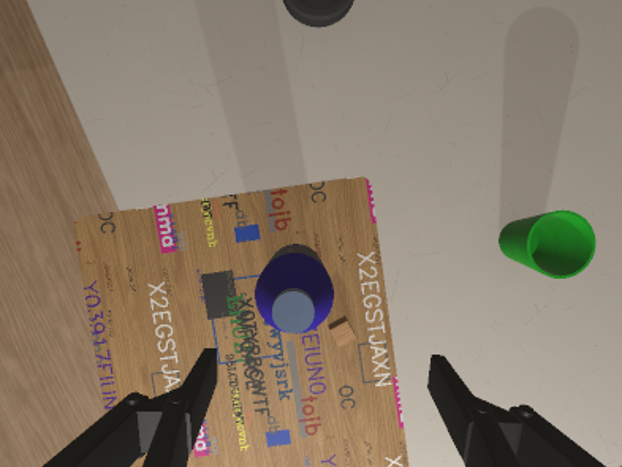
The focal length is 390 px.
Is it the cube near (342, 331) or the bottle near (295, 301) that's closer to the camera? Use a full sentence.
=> Looking at the cube near (342, 331) and the bottle near (295, 301), the camera sits closer to the bottle.
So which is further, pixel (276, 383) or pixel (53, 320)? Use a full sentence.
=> Seen from the camera, of pixel (276, 383) and pixel (53, 320) the further one is pixel (53, 320).
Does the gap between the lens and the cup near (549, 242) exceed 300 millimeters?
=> Yes.
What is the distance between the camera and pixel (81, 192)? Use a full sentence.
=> The photo places pixel (81, 192) at a depth of 1077 millimeters.
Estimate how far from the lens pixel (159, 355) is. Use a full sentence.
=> Pixel (159, 355) lies at roughly 487 millimeters from the camera.
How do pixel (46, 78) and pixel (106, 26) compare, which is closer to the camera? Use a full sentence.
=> Comparing how far pixel (46, 78) and pixel (106, 26) are from the camera, the nearer is pixel (106, 26).
